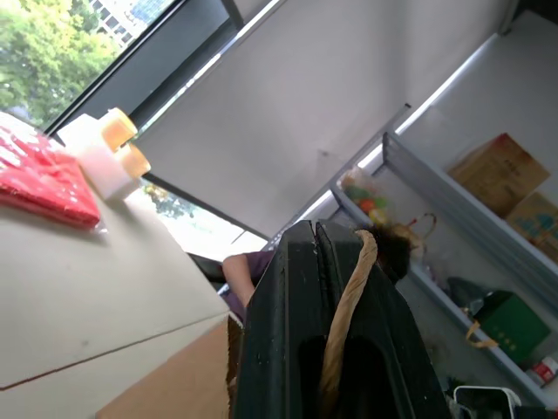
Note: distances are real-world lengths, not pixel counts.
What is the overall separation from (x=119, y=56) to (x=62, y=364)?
1008 millimetres

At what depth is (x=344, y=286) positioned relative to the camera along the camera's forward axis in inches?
2.49

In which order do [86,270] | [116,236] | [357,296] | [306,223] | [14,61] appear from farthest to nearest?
[14,61] > [116,236] > [86,270] > [306,223] > [357,296]

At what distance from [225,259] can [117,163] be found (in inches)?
27.87

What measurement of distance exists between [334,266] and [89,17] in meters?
1.206

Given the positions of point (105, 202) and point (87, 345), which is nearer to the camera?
point (87, 345)

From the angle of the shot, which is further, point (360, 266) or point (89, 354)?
point (89, 354)

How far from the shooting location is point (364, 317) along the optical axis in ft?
0.194

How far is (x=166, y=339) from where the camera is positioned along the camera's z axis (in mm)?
458

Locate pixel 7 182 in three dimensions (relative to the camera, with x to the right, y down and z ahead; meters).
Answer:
(-0.304, -0.030, 0.376)

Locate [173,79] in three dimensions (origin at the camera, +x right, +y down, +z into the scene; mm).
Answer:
(-322, -392, 1029)

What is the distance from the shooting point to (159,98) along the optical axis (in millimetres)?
1029

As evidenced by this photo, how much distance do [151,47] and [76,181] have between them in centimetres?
69.2

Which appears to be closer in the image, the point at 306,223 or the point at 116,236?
the point at 306,223

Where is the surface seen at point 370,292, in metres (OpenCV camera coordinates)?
(0.017, 0.016, 0.064)

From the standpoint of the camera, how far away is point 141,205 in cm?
74.5

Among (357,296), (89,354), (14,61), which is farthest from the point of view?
(14,61)

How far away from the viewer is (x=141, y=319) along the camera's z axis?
0.444 meters

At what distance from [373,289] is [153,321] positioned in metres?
0.461

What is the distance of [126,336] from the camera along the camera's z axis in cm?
39.6

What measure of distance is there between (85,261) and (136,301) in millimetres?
84

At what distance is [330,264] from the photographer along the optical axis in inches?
2.75

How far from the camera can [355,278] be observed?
6.6 cm
